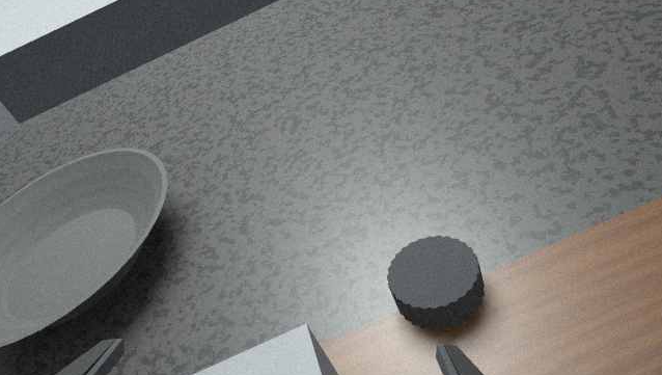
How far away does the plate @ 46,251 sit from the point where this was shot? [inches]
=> It's about 12.5 inches away.
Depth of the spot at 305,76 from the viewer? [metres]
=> I'd estimate 0.378 metres.
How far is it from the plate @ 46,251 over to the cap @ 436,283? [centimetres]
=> Close to 23.8 centimetres.
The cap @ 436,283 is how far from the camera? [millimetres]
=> I'd estimate 197 millimetres.
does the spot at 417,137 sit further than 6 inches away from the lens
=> Yes.
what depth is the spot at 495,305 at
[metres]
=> The depth is 0.198 metres.
